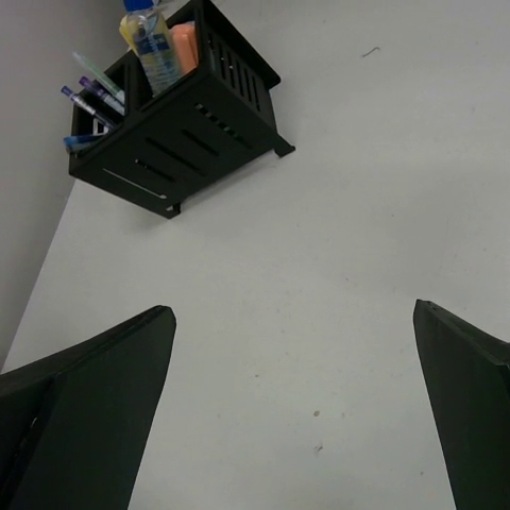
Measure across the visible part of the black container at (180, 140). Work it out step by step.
Actual size ≈ 21.6 cm
Edges: (103, 189), (263, 58)
Apparent size = sqrt((263 - 103)^2 + (189 - 58)^2) = 207 px
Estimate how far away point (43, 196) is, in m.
0.684
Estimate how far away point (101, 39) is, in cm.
74.3
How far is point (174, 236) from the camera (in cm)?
50.1
